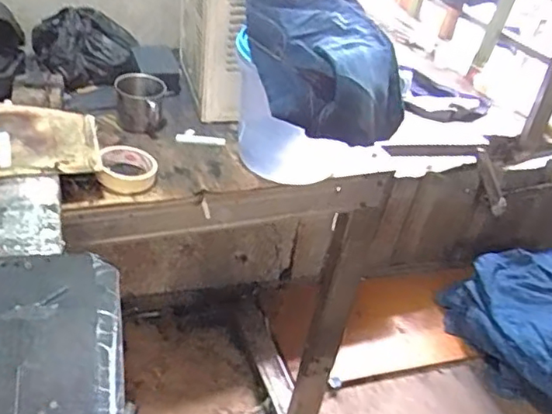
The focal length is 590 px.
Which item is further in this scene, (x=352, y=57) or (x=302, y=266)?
(x=302, y=266)

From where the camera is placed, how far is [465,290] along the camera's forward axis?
6.237ft

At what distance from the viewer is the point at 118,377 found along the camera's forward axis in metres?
0.57

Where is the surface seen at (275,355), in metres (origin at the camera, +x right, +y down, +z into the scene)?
(-0.003, 0.417, 1.669)

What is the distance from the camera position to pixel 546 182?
2.17 metres

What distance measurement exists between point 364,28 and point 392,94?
0.365 ft

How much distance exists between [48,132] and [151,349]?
0.94m

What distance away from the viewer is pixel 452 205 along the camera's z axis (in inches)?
78.57

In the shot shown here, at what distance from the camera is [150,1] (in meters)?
1.31

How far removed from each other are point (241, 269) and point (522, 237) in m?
1.20

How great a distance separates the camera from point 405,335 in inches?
72.51

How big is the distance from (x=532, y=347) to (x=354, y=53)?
4.139 ft

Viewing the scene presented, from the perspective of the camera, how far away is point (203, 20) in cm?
102.4

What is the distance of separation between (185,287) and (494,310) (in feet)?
3.12

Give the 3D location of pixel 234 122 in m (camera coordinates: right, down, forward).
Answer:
(-0.075, -0.150, 1.055)

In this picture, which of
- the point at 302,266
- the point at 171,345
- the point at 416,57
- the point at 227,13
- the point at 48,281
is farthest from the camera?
the point at 416,57

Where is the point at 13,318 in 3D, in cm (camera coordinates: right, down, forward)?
(-26.7, 11.3, 59.4)

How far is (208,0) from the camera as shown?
982 mm

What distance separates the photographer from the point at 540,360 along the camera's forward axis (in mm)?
1692

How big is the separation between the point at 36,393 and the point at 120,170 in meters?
0.43

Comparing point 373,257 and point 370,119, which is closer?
point 370,119

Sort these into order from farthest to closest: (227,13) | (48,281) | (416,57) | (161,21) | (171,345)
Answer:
(416,57) → (171,345) → (161,21) → (227,13) → (48,281)

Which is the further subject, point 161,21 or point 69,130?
point 161,21
